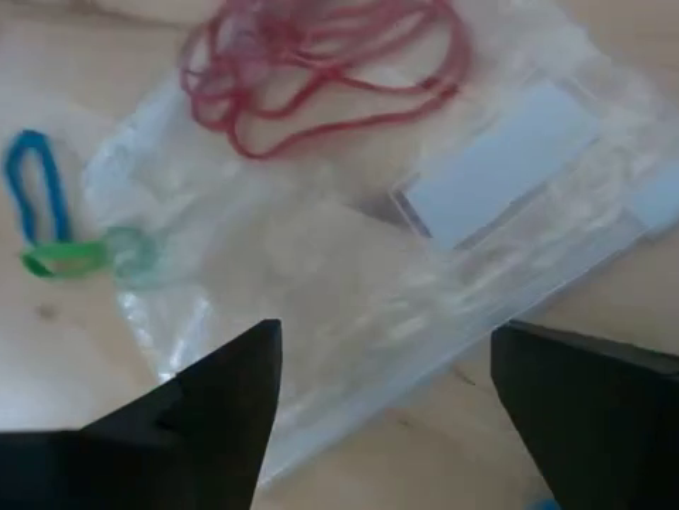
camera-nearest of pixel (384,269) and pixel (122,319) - Pixel (384,269)
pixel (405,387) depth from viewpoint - 4.7 in
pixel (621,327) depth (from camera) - 3.9 in
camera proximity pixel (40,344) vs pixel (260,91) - Pixel (260,91)
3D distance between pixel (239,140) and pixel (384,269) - 2.9 in
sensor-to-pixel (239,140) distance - 6.4 in
